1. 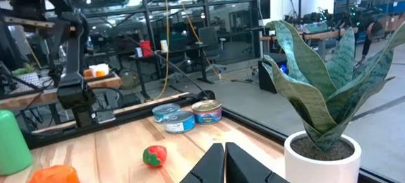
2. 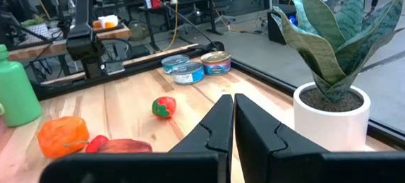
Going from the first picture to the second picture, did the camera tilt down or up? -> down
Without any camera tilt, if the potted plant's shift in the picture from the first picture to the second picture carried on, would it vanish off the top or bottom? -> top
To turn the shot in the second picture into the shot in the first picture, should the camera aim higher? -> yes
